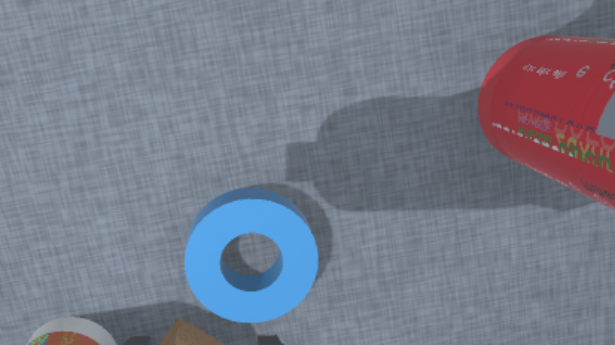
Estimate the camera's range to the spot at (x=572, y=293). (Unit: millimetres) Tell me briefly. Close to 343 mm.
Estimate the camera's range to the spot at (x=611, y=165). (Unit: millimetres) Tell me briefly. Close to 206 mm.
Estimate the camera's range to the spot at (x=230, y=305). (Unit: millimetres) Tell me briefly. Close to 295 mm.
